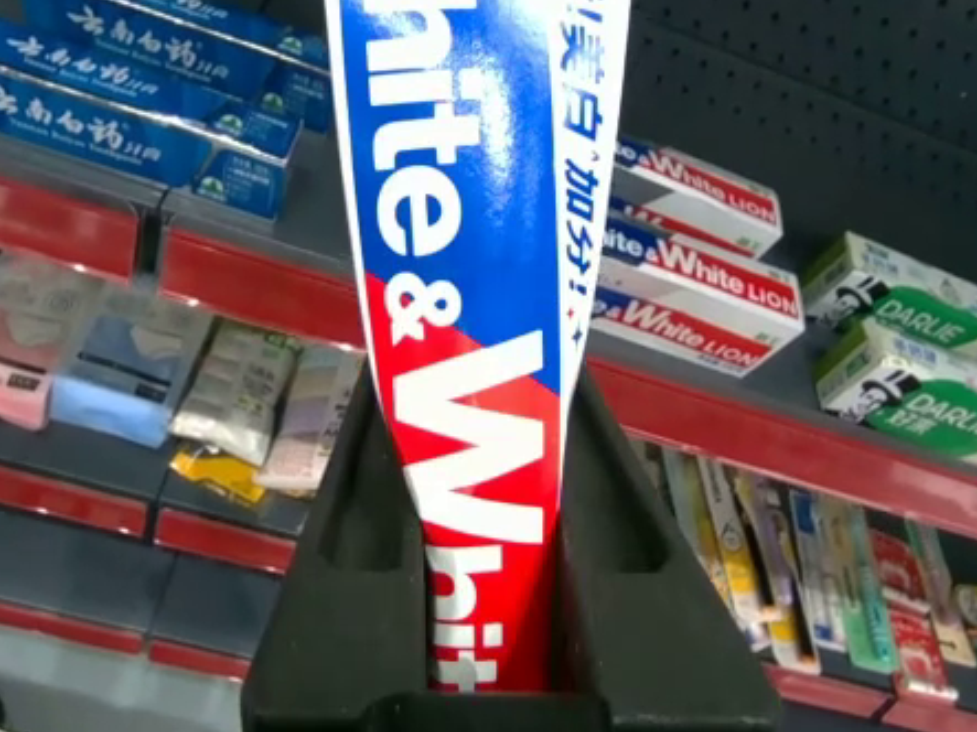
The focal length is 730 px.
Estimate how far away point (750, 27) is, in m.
0.549
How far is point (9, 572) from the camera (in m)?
1.018
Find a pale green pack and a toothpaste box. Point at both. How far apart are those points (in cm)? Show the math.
Pale green pack: pixel (898, 386), depth: about 41.9 cm
Toothpaste box: pixel (40, 89), depth: about 36.0 cm
Gap in the image plane: about 49.1 cm
Depth gap = 41.9 - 36.0 = 5.9 cm
Distance = sqrt(gap in the image plane^2 + depth gap^2) = sqrt(49.1^2 + 5.9^2) = 49.5 cm
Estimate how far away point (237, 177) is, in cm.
38.0
